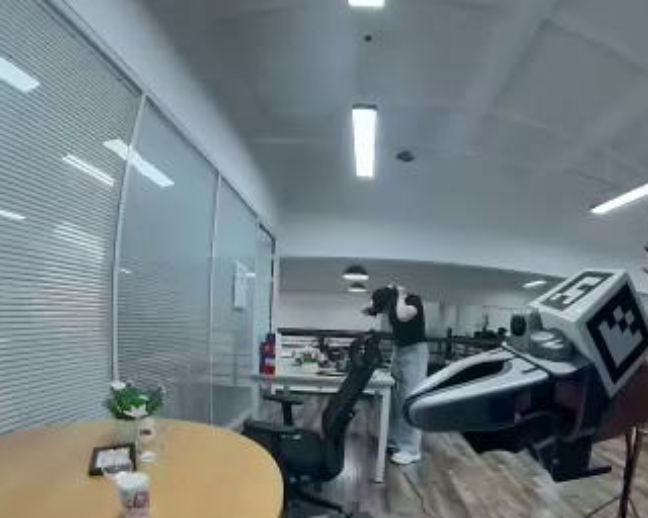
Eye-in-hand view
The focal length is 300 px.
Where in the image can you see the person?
<401, 369>
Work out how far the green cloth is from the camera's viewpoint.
I don't see the green cloth anywhere in the frame.
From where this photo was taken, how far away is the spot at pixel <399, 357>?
2.22 m
